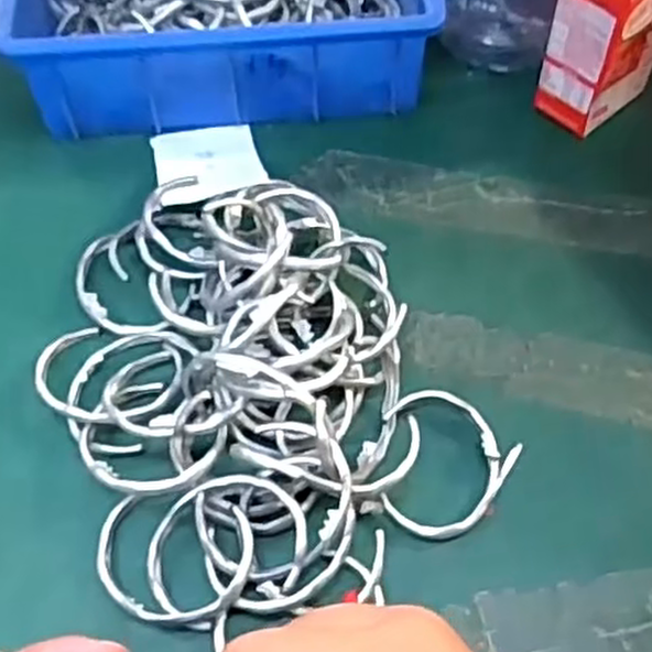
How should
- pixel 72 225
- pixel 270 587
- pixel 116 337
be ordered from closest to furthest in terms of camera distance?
pixel 270 587
pixel 116 337
pixel 72 225

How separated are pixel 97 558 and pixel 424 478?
0.14 meters

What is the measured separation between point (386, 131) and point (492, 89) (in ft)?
0.25

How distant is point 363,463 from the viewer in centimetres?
36.6

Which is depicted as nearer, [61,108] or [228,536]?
[228,536]

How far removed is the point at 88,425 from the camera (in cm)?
37.5

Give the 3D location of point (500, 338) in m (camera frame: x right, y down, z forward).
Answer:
(0.089, 0.006, 0.407)

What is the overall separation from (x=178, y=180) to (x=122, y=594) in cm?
21.4

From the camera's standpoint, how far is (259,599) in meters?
0.33

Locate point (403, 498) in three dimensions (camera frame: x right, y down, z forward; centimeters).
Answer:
(3.5, 7.7, 36.0)

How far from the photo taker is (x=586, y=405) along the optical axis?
1.267 ft

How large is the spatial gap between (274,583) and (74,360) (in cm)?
15.1

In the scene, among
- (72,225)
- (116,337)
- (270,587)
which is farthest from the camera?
(72,225)

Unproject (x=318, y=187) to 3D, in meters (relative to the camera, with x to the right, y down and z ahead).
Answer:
(-0.004, -0.079, 0.463)

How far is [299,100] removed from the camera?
0.48m

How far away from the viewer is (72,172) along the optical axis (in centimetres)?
47.3

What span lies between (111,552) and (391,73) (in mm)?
299

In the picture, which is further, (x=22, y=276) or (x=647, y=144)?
(x=647, y=144)

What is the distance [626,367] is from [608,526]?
3.36 inches

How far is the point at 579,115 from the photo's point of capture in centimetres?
46.9

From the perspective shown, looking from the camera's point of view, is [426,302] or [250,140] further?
[250,140]

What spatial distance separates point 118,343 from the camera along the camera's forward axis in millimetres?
402

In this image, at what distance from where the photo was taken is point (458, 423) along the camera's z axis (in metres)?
0.38
